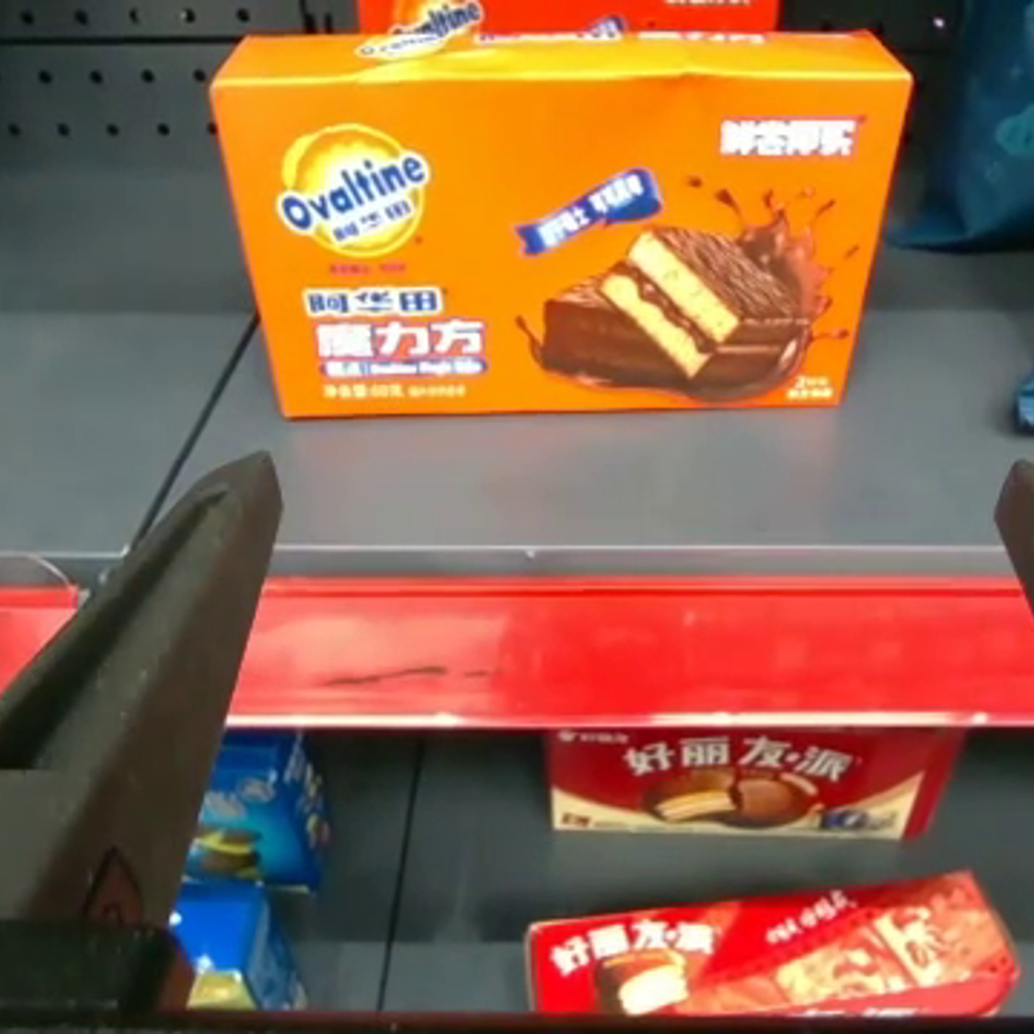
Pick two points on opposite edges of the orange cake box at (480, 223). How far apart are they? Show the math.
Actual size ≈ 20.4 cm
Endpoints: (238, 228), (879, 217)
Apparent size = √((879 - 238)² + (228 - 217)²) = 641 px
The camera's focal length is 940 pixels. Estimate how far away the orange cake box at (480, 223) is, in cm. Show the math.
Distance from the camera = focal length × actual size / apparent size = 940 × 20.4 / 641 = 29.9 cm
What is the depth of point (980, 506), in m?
0.299
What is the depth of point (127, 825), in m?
0.079
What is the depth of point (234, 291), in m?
0.397
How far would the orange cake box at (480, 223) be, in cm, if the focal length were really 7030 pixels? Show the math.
Distance from the camera = focal length × actual size / apparent size = 7030 × 20.4 / 641 = 223.7 cm
